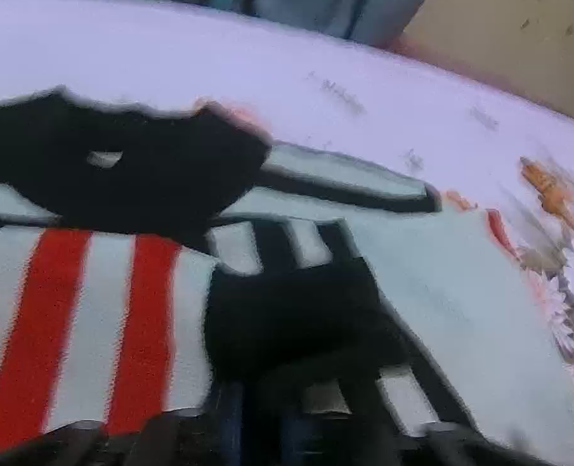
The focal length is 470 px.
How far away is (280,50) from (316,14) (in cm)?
112.8

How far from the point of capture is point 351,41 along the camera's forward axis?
4.743 feet

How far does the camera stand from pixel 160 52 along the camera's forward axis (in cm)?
30.9

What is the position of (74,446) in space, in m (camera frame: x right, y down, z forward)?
(-0.040, 0.040, 0.076)

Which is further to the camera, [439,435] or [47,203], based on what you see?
[47,203]

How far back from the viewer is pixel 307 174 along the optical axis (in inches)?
9.83

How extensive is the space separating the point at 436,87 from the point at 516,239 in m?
0.240

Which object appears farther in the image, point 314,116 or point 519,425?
point 314,116

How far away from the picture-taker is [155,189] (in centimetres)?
19.9

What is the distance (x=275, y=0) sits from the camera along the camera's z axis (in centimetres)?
132.2

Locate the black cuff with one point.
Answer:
(294, 317)

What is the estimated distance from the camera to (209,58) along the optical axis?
328mm

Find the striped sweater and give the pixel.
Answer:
(58, 324)

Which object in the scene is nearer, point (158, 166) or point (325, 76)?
point (158, 166)

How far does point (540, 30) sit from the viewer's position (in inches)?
66.14

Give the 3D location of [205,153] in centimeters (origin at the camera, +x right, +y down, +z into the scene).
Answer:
(-4.0, -4.0, 22.9)

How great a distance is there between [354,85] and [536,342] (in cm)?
26.3

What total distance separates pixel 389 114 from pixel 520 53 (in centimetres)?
178.1

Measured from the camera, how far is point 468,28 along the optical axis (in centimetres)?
160.0
